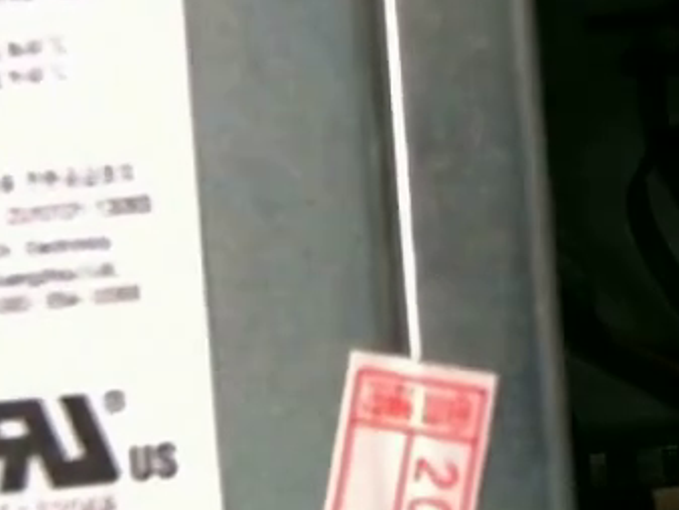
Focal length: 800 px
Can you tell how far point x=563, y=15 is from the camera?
About 0.183 metres.
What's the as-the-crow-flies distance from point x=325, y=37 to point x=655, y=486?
About 0.160 metres.
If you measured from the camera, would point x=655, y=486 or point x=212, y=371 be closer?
Point x=212, y=371.
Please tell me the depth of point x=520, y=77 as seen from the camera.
About 0.036 metres.
